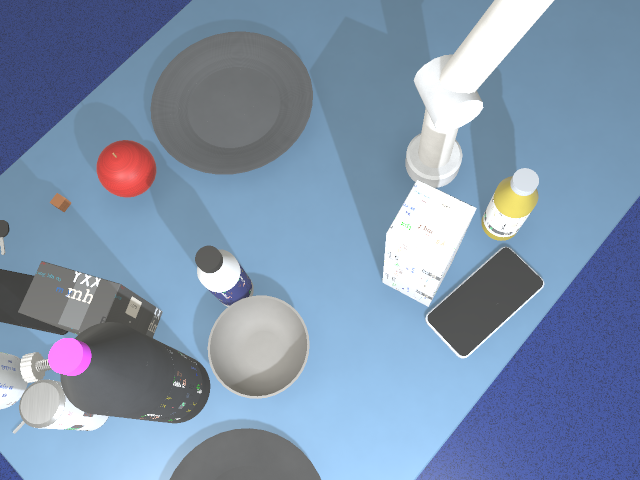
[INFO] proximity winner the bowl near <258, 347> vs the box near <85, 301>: the box
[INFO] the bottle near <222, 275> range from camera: 708 millimetres
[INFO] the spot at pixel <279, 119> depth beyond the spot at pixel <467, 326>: 126 millimetres
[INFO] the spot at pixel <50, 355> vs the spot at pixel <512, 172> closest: the spot at pixel <50, 355>
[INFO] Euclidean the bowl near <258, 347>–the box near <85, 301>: 231 millimetres
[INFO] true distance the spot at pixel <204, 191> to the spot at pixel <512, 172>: 449 millimetres
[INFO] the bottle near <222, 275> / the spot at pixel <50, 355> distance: 242 millimetres
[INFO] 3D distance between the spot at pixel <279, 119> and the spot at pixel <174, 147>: 163 millimetres
